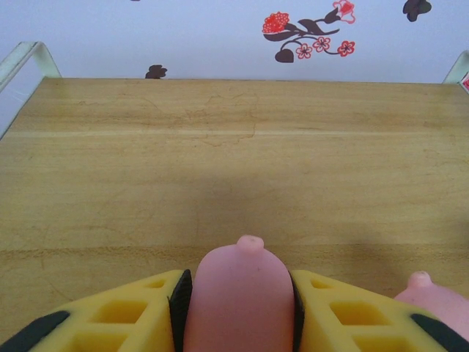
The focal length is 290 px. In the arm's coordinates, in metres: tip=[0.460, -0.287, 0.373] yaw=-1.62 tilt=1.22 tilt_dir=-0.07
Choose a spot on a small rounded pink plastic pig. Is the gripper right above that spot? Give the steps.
Small rounded pink plastic pig: at (242, 308)
Going straight down, the gripper lands at: (237, 265)
Gap right in the picture ≈ 0.000 m
Gap up in the picture ≈ -0.017 m
Picture right, in the arm's axes = (cos(yaw), sin(yaw)) = (cos(-1.62), sin(-1.62)) = (-0.049, -0.999)
Picture up, in the arm's axes = (-sin(yaw), cos(yaw)) = (0.999, -0.049)
Move = gap right × picture right + gap up × picture up = 0.000 × (-0.049, -0.999) + (-0.017) × (0.999, -0.049) = (-0.017, 0.001) m
New position = tip + move = (0.460, -0.287) + (-0.017, 0.001) = (0.443, -0.286) m
Length of the move = √((-0.017)² + 0.001²) = 0.017 m
Lined up (within 0.02 m)? 0.017 < 0.02, so yes
